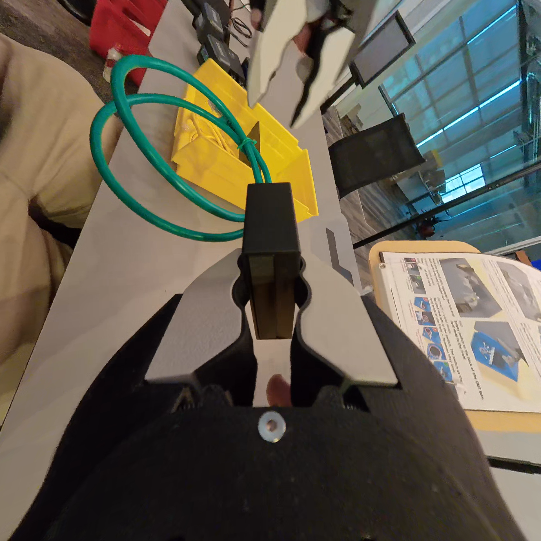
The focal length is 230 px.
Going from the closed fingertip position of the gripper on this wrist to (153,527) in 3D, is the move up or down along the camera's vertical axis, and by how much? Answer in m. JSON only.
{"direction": "down", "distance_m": 0.052}

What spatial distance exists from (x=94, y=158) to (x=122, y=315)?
0.607 feet

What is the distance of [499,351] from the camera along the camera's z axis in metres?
0.38

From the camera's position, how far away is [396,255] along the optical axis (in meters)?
0.48

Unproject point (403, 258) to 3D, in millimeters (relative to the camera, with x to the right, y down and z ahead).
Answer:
(277, -25, 475)

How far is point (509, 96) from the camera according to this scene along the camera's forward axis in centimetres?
439.5

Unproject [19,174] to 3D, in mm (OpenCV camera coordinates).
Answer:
(-281, -107, 254)

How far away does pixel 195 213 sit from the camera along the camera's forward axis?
395 mm

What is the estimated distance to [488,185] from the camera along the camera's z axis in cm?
146.6

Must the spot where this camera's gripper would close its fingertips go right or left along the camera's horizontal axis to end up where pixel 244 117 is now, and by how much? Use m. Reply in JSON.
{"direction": "left", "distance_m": 0.057}

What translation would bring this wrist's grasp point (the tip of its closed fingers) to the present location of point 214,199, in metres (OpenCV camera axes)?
(-0.109, -0.128, 0.297)

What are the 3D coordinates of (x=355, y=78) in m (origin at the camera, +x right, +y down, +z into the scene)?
(0.558, -1.260, 1.487)

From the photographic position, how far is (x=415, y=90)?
4.52 m

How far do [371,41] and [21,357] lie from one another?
82.66 inches

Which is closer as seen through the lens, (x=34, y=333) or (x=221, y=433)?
(x=221, y=433)

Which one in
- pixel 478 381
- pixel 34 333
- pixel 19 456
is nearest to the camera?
pixel 19 456

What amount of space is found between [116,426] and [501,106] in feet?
23.88

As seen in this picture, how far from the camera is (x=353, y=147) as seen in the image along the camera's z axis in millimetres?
1378

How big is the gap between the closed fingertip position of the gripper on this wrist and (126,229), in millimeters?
257

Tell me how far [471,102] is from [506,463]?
6168 millimetres

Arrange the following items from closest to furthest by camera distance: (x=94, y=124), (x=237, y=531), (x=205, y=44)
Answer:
1. (x=237, y=531)
2. (x=94, y=124)
3. (x=205, y=44)

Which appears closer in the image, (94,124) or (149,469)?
(149,469)

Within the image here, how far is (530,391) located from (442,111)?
6510 millimetres

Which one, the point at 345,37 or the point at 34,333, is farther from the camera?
the point at 34,333

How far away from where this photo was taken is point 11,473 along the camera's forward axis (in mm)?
179

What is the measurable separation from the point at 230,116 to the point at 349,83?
5.994 feet

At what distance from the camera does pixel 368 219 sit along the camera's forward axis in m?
3.63
